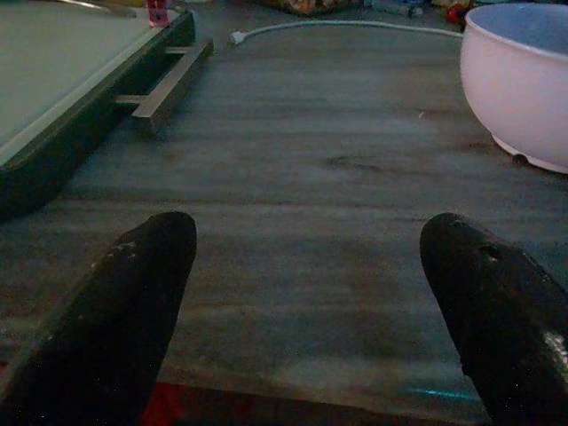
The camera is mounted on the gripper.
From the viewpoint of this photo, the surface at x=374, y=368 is 11 cm away.
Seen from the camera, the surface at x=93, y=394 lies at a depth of 6 cm.
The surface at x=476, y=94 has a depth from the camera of 18 cm.
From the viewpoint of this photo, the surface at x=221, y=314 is 12 cm away.
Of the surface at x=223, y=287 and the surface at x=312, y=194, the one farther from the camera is the surface at x=312, y=194.
